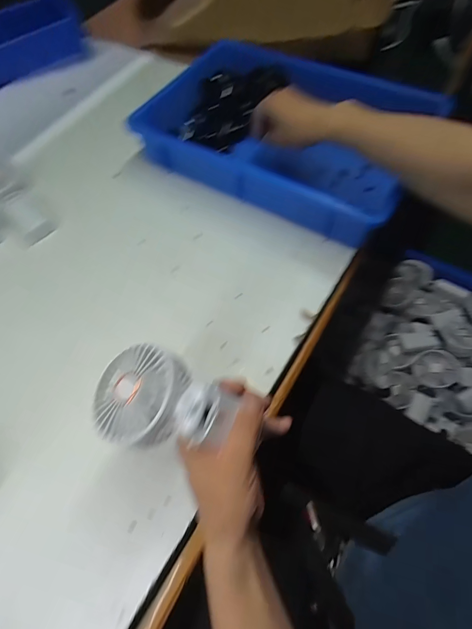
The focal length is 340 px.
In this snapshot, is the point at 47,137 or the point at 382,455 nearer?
the point at 382,455

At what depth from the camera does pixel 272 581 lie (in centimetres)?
30.0

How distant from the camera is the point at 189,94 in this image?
623 mm

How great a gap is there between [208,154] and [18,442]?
0.527 meters

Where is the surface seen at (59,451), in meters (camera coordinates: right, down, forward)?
(-0.271, 0.211, 0.529)

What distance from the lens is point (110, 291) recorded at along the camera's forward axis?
0.547 meters

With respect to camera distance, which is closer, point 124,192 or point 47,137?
point 124,192

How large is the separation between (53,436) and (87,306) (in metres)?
0.209

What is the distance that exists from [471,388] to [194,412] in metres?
0.804

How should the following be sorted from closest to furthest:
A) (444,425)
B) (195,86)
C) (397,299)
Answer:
1. (195,86)
2. (444,425)
3. (397,299)

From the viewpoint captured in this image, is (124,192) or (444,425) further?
(444,425)

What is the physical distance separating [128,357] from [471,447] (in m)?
0.813

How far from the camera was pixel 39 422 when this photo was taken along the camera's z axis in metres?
0.540

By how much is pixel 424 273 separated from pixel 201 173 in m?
0.759

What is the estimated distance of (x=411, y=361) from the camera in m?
0.848

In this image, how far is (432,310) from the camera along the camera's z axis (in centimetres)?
92.9

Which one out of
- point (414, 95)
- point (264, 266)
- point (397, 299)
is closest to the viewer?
point (264, 266)

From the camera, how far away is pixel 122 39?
98.4 cm

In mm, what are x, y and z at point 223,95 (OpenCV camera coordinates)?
(-24, -414, 649)

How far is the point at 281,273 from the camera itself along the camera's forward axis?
1.667ft

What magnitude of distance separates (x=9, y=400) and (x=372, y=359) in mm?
739

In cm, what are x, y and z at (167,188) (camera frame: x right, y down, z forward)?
(-11.6, -21.6, 58.5)

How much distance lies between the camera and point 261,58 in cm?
62.2
